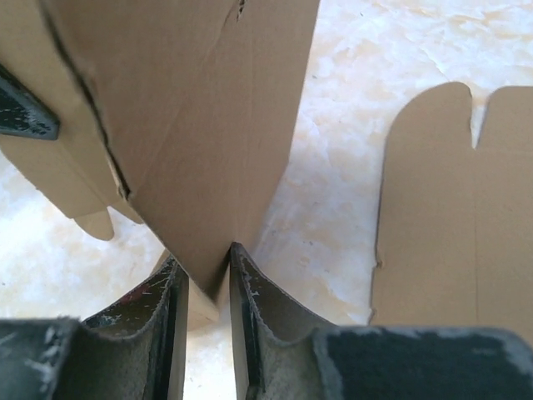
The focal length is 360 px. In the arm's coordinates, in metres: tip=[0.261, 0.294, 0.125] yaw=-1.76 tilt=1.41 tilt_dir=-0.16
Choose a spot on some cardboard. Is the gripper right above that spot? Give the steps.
Cardboard: at (476, 224)
Spot straight below the gripper: (211, 252)
Gap right in the picture ≈ 0.157 m
Gap up in the picture ≈ 0.049 m
Picture right, in the arm's axes = (cos(yaw), sin(yaw)) = (cos(-1.76), sin(-1.76)) = (-0.188, -0.982)
Picture up, in the arm's axes = (-sin(yaw), cos(yaw)) = (0.982, -0.188)
Move = gap right × picture right + gap up × picture up = 0.157 × (-0.188, -0.982) + 0.049 × (0.982, -0.188) = (0.019, -0.163) m
Target = tip + move = (0.261, 0.294) + (0.019, -0.163) = (0.280, 0.131) m
Distance to move = √(0.019² + (-0.163)²) = 0.164 m
Lined up (within 0.02 m)? 0.164 ≥ 0.02, so no
